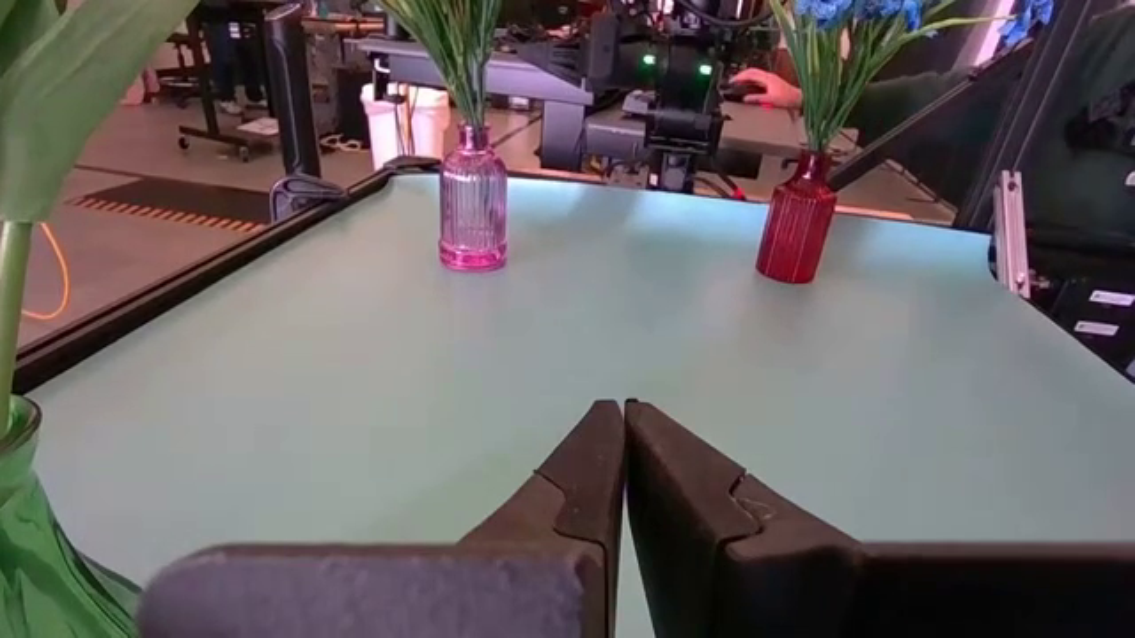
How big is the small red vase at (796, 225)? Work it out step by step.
Real span ~ 12.3 cm
Edges: (780, 281), (818, 153)
Span in the image = sqrt((818 - 780)**2 + (281 - 153)**2) = 134 px
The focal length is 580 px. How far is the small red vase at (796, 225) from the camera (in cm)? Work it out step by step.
Distance = focal length * real span / span in the image = 580 * 12.3 / 134 = 53.2 cm
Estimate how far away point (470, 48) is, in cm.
45.6
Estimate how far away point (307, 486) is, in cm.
28.8
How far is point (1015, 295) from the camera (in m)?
0.585
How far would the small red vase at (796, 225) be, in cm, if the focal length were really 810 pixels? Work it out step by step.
Distance = focal length * real span / span in the image = 810 * 12.3 / 134 = 74.4 cm
